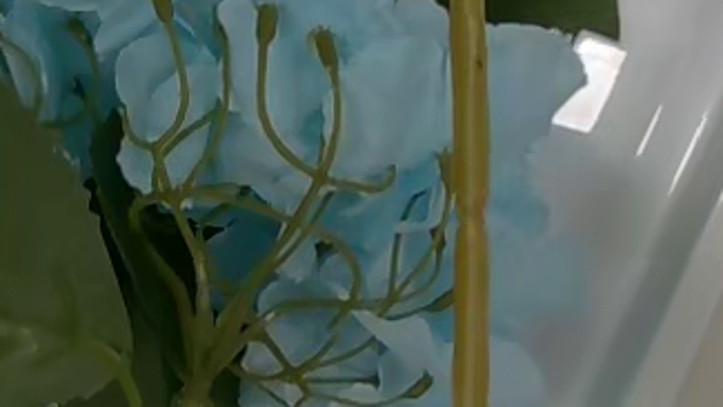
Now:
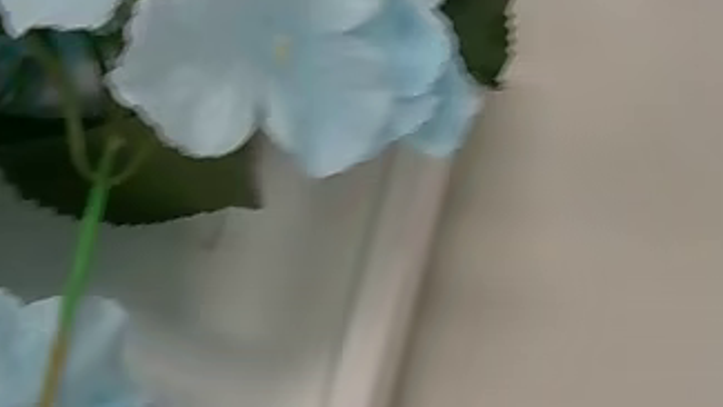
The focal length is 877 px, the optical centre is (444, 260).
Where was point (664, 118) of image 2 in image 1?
out of view
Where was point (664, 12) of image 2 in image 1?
out of view
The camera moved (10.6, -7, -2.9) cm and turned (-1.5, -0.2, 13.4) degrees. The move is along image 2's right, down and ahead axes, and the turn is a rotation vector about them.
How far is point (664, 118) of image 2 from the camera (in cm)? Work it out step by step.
Same point in image 1: out of view, so can't triangulate
Depth ≈ 32.3 cm
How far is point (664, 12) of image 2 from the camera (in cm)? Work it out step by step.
Same point in image 1: out of view, so can't triangulate
Depth ≈ 32.8 cm
